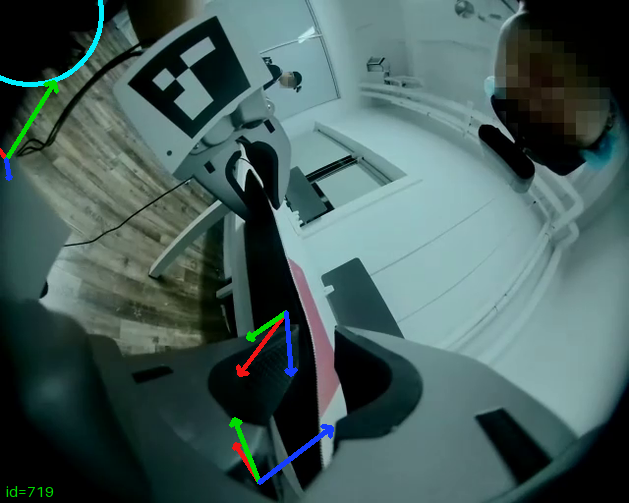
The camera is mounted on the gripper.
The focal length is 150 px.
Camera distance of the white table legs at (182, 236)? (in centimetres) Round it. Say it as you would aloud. fifty-four centimetres
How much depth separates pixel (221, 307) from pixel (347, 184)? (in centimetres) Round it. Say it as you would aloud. fifty-four centimetres
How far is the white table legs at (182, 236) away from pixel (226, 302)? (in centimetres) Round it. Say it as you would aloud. seventy-five centimetres
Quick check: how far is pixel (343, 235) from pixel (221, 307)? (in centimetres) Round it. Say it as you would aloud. one hundred twelve centimetres
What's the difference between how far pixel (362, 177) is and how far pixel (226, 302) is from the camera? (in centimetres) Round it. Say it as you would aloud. forty-seven centimetres
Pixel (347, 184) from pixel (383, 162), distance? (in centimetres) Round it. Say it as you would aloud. forty-seven centimetres
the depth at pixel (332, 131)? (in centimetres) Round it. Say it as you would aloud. two hundred centimetres
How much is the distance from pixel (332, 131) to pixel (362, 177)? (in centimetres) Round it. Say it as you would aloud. one hundred nineteen centimetres
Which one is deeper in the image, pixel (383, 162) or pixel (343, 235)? pixel (383, 162)
